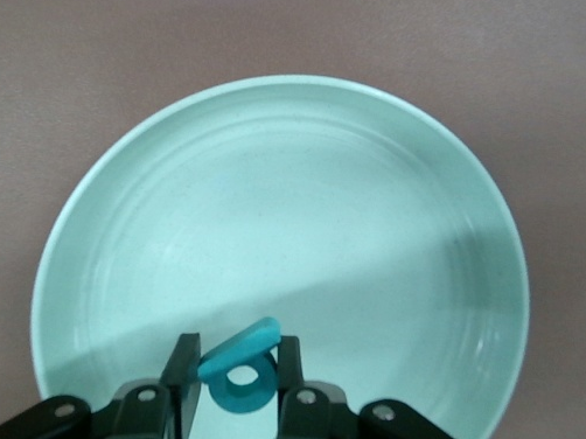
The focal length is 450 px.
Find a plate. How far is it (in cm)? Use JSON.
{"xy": [302, 200], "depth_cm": 19.5}
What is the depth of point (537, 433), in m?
0.22
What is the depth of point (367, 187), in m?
0.20
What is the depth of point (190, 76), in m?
0.19
